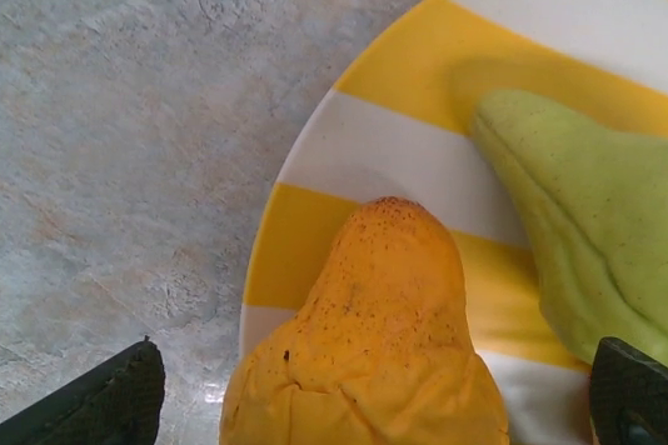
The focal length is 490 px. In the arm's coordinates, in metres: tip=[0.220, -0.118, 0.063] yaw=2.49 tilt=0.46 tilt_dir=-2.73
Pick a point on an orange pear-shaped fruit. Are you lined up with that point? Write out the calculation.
Orange pear-shaped fruit: at (372, 345)
Going straight down, the gripper lands at: (376, 365)
Gap right in the picture ≈ -0.001 m
Gap up in the picture ≈ 0.004 m
Picture right, in the arm's axes = (cos(yaw), sin(yaw)) = (cos(2.49), sin(2.49)) = (-0.795, 0.606)
Picture up, in the arm's axes = (-sin(yaw), cos(yaw)) = (-0.606, -0.795)
Move = gap right · picture right + gap up · picture up = -0.001 · (-0.795, 0.606) + 0.004 · (-0.606, -0.795) = (-0.002, -0.004) m
Target = tip + move = (0.220, -0.118) + (-0.002, -0.004) = (0.218, -0.122) m
Length of the move = √((-0.002)² + (-0.004)²) = 0.004 m
Lined up (within 0.02 m)? 0.004 < 0.02, so yes
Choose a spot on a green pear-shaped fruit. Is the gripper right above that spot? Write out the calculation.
Green pear-shaped fruit: at (647, 258)
Going straight down, the gripper lands at: (376, 365)
Gap right in the picture ≈ 0.062 m
Gap up in the picture ≈ 0.018 m
Picture right, in the arm's axes = (cos(yaw), sin(yaw)) = (cos(2.49), sin(2.49)) = (-0.795, 0.606)
Picture up, in the arm's axes = (-sin(yaw), cos(yaw)) = (-0.606, -0.795)
Move = gap right · picture right + gap up · picture up = 0.062 · (-0.795, 0.606) + 0.018 · (-0.606, -0.795) = (-0.060, 0.023) m
Target = tip + move = (0.220, -0.118) + (-0.060, 0.023) = (0.160, -0.095) m
Length of the move = √((-0.060)² + 0.023²) = 0.064 m
Lined up (within 0.02 m)? 0.064 ≥ 0.02, so no
